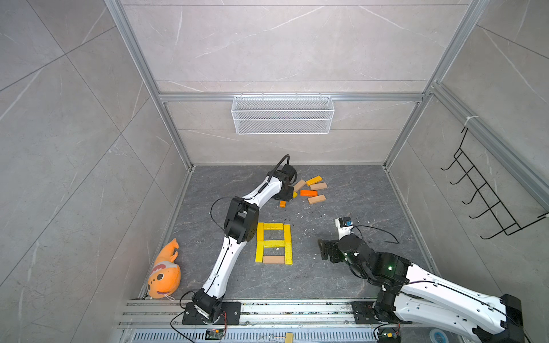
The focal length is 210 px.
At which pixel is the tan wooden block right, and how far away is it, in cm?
(266, 259), 86.9 cm
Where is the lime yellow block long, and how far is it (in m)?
(276, 243), 0.912 m
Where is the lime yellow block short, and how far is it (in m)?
(287, 227), 0.960 m
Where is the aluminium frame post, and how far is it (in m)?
(137, 49), 0.779 m
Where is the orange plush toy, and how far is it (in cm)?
(164, 279), 74.0 cm
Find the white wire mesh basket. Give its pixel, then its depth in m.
(250, 117), 0.898 m
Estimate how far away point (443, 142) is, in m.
0.869
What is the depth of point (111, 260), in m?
0.706
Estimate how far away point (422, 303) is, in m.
0.590
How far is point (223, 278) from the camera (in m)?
0.656
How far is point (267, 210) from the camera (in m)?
1.035
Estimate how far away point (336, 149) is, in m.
1.190
